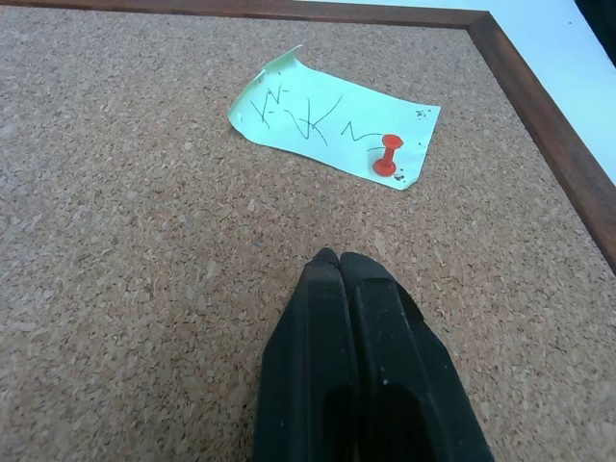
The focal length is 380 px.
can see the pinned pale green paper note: yep
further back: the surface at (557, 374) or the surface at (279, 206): the surface at (279, 206)
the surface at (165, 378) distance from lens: 8.9 cm
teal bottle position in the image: no teal bottle in this image
